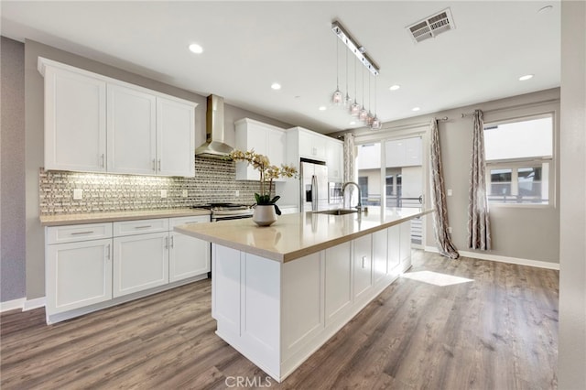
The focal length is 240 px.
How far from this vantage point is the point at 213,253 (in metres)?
1.84

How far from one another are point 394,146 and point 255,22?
160 inches

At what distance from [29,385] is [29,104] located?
2.45m

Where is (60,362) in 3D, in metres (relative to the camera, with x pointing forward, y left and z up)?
(1.59, 1.57, -1.13)

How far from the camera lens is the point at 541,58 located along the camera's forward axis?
2652mm

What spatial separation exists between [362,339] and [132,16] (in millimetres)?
3251

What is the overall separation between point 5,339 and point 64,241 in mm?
785

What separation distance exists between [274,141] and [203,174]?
1.46 meters

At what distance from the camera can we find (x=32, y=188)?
2301 millimetres

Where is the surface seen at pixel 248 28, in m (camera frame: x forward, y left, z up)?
(2.16, 0.41, 1.52)

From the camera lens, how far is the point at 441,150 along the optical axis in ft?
14.6

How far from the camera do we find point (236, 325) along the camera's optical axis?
1681 mm

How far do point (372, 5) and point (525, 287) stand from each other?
3.51 metres

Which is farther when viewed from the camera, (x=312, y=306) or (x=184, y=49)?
(x=184, y=49)

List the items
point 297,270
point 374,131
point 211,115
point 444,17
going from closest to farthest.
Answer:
point 297,270 < point 444,17 < point 211,115 < point 374,131

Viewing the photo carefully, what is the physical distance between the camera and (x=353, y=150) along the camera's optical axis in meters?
5.59

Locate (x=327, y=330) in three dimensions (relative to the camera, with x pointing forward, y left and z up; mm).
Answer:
(1794, -261, -1035)

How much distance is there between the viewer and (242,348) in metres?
1.65

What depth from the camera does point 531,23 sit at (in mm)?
2080

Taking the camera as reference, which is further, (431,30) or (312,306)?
(431,30)

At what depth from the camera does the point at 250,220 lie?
78.9 inches

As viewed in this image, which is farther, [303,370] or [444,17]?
[444,17]

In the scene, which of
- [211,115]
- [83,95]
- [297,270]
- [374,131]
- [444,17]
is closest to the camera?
[297,270]
